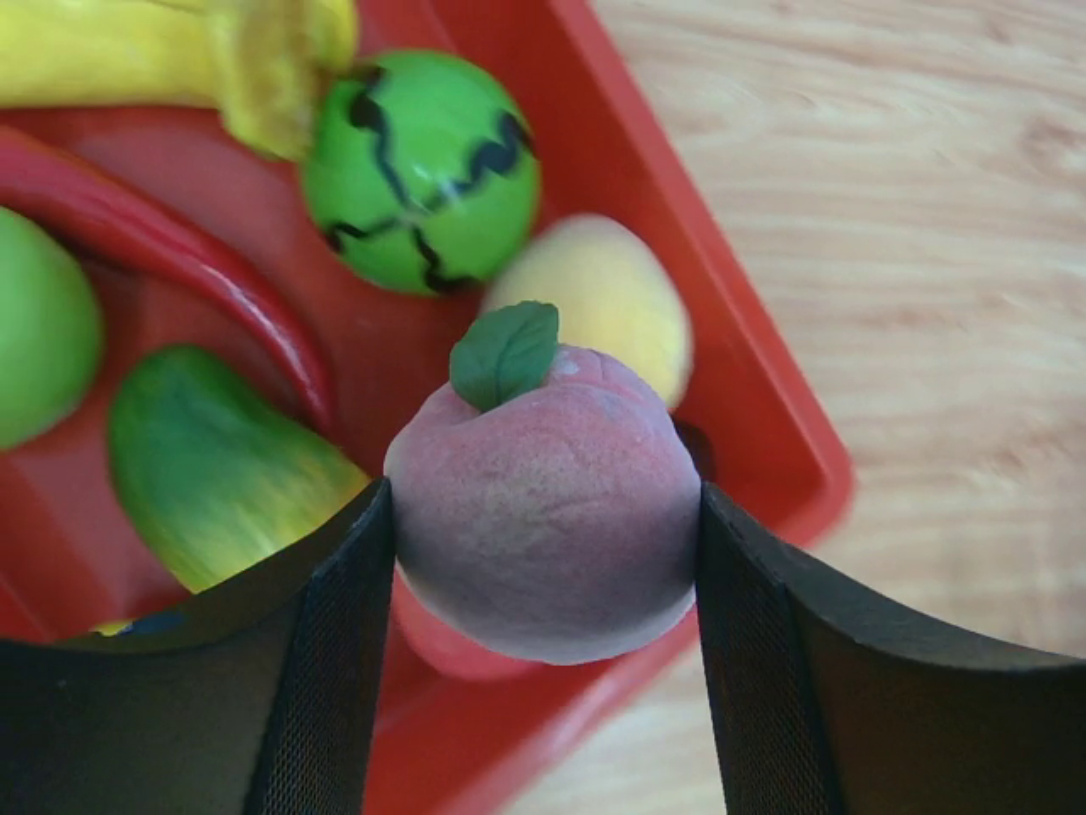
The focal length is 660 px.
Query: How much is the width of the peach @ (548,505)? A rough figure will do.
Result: 6 centimetres
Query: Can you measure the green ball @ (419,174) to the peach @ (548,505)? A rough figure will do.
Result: 12 centimetres
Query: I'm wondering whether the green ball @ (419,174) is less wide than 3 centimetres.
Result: nope
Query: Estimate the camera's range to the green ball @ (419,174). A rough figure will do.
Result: 20 centimetres
